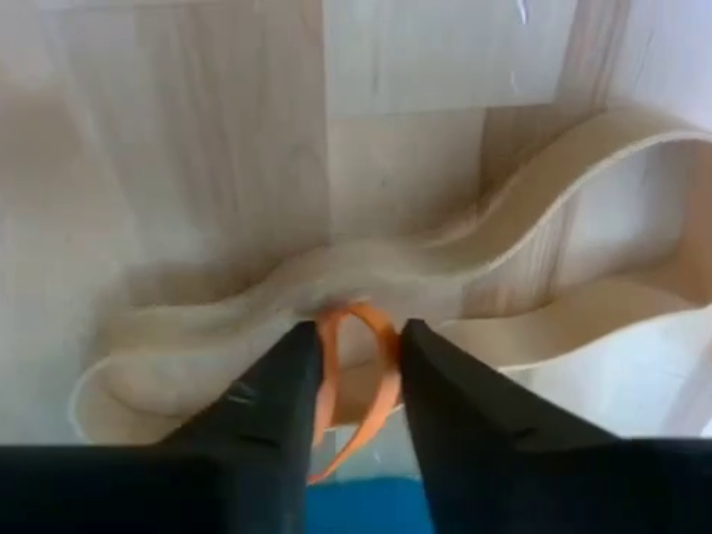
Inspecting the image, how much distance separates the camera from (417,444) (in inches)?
3.66

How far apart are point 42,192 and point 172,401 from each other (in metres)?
0.057

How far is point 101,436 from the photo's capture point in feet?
0.358

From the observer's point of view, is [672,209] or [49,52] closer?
[49,52]

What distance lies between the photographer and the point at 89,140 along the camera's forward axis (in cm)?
8.2

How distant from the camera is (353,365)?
0.122 meters

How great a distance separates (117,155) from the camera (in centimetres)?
8.5

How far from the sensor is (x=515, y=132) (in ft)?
0.320

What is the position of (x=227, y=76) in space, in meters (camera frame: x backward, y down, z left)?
(-0.081, -0.033, 0.022)

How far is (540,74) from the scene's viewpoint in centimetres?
9.2

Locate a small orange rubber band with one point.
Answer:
(358, 330)

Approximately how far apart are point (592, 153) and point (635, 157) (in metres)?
0.018

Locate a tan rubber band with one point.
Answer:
(500,275)

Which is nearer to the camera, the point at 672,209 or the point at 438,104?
the point at 438,104

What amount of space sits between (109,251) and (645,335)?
0.468ft

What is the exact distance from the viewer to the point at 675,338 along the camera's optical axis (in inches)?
5.72

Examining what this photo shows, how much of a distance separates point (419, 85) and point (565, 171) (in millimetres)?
34

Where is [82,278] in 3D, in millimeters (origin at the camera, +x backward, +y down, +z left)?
(-98, 2, 58)

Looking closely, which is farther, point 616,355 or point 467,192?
point 616,355
